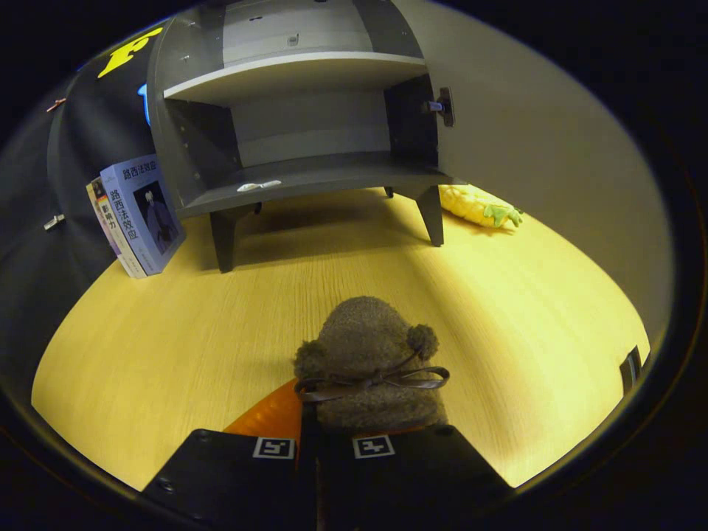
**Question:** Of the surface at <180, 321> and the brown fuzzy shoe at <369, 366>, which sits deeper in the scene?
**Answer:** The surface at <180, 321>

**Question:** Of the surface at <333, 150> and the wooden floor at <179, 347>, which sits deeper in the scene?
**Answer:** The surface at <333, 150>

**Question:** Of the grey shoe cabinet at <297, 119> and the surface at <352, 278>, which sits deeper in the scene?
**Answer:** The grey shoe cabinet at <297, 119>

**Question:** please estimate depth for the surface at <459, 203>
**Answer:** About 0.406m

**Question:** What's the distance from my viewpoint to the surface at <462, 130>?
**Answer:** About 0.196m

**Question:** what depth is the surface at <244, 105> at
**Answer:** About 0.378m

